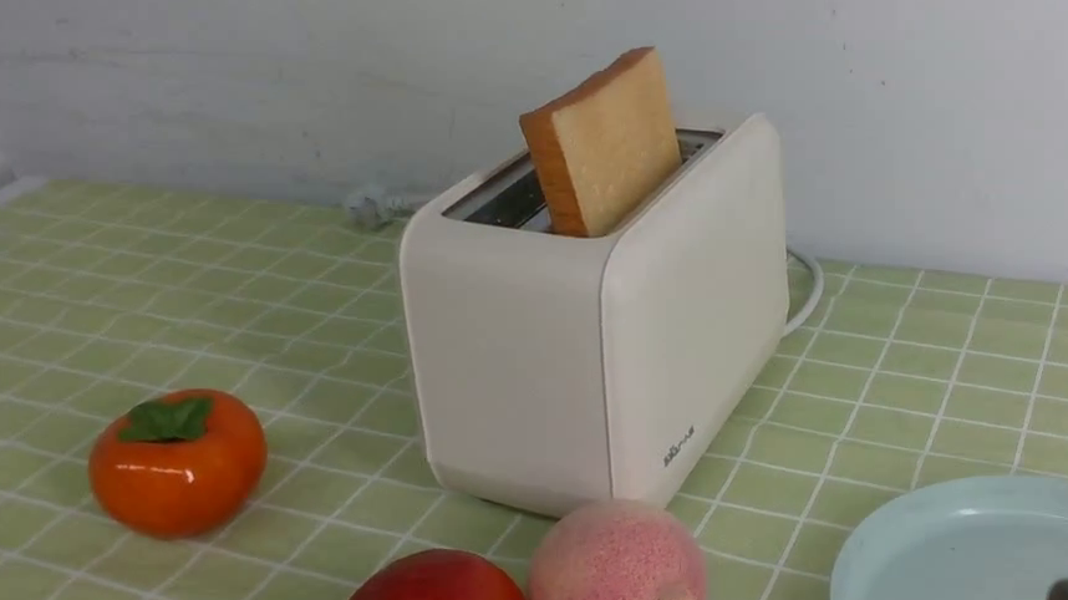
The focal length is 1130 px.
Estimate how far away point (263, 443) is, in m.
0.62
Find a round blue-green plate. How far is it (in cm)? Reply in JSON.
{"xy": [956, 557], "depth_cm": 55.3}
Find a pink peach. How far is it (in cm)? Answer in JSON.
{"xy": [619, 559], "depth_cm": 46.6}
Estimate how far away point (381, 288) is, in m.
0.86
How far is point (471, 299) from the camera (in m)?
0.51
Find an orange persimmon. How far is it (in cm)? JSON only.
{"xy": [182, 451], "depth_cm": 57.8}
